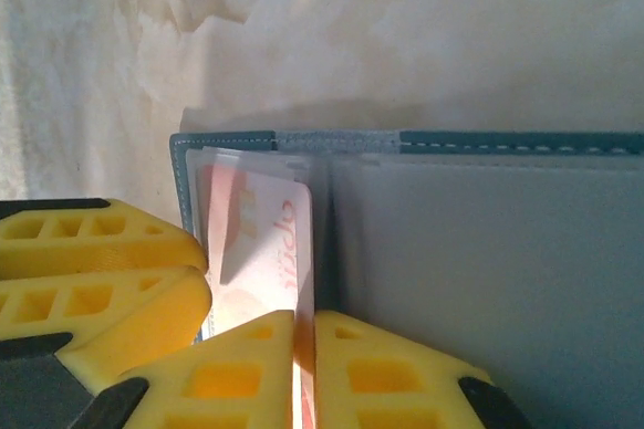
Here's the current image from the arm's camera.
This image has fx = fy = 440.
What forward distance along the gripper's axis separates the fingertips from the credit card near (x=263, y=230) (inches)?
1 in
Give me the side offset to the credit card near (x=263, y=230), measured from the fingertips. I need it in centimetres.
Left 1 cm
